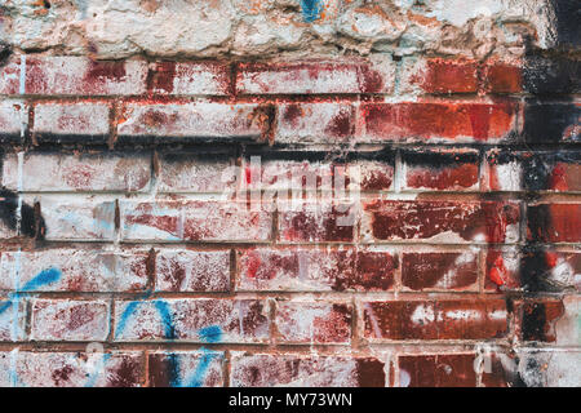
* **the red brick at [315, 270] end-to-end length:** 248 mm
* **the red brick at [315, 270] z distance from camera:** 864 mm
